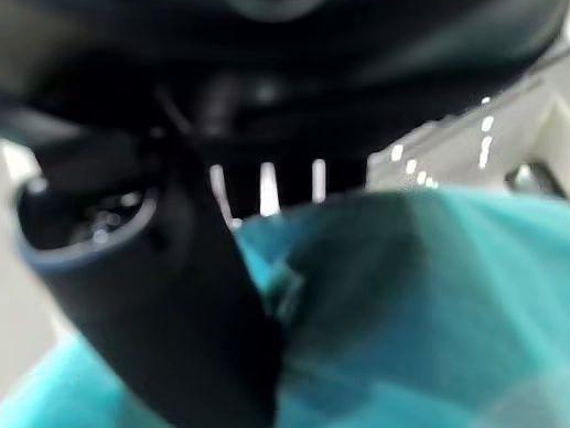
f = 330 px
<question>If I'm looking through this camera, how far away is the surface at 426,115? No need to be exact. Reply in plain English.</question>
<answer>About 7 centimeters from the camera.</answer>
<question>Where along the depth axis is the surface at 158,186, counting from the camera? No need to be exact. Reply in plain English.</question>
<answer>Its depth is about 6 centimeters.</answer>
<question>Range to the surface at 364,241? No need to be exact. Reply in plain English.</question>
<answer>About 9 centimeters.</answer>
<question>How far does the surface at 460,375 lie from the point of view of this shot? No need to be exact. Reply in plain English.</question>
<answer>That's 7 centimeters.</answer>
<question>Depth comparison between the surface at 132,237 and the surface at 413,341: which is farther? Reply in plain English.</question>
<answer>Looks like the surface at 413,341.</answer>
<question>Tell me how far into the scene the surface at 56,245 sits, measured from the camera. No need to be exact. Reply in plain English.</question>
<answer>Roughly 6 centimeters from the viewpoint.</answer>
